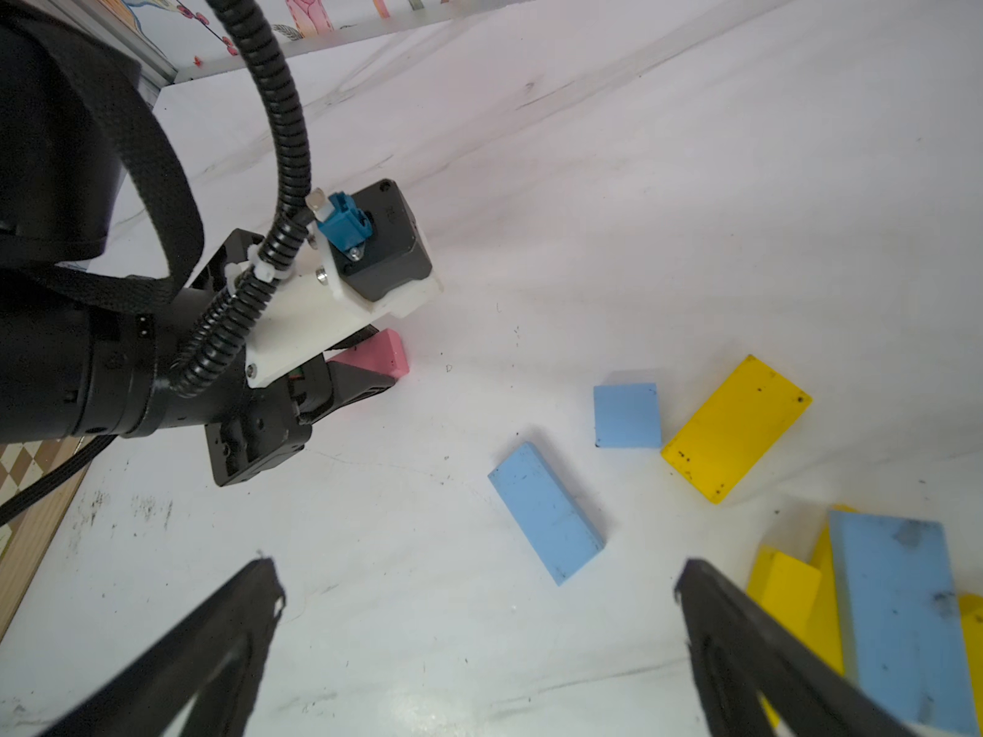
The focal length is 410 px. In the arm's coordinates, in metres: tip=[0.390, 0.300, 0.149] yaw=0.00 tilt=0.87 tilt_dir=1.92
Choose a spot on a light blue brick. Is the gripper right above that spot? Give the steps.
Light blue brick: pixel (546, 511)
Where the gripper would land: (568, 546)
Error right in the image ≈ -0.009 m
Error up in the image ≈ 0.015 m
Image right, in the arm's axes = (cos(yaw), sin(yaw)) = (cos(0.00), sin(0.00)) = (1.000, 0.000)
Image up, in the arm's axes = (-sin(yaw), cos(yaw)) = (0.000, 1.000)
Move = error right × image right + error up × image up = -0.009 × (1.000, 0.000) + 0.015 × (0.000, 1.000) = (-0.009, 0.015) m
Target = tip + move = (0.390, 0.300) + (-0.009, 0.015) = (0.381, 0.315) m
Length of the move = √((-0.009)² + 0.015²) = 0.017 m
Lined up (within 0.02 m)? 0.017 < 0.02, so yes
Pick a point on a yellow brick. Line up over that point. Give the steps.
Yellow brick: pixel (734, 427)
Where the gripper would land: (568, 546)
Error right in the image ≈ 0.079 m
Error up in the image ≈ 0.050 m
Image right, in the arm's axes = (cos(yaw), sin(yaw)) = (cos(0.00), sin(0.00)) = (1.000, 0.000)
Image up, in the arm's axes = (-sin(yaw), cos(yaw)) = (0.000, 1.000)
Move = error right × image right + error up × image up = 0.079 × (1.000, 0.000) + 0.050 × (0.000, 1.000) = (0.079, 0.050) m
Target = tip + move = (0.390, 0.300) + (0.079, 0.050) = (0.469, 0.350) m
Length of the move = √(0.079² + 0.050²) = 0.093 m
Lined up before the move (within 0.02 m)? 0.093 ≥ 0.02, so no
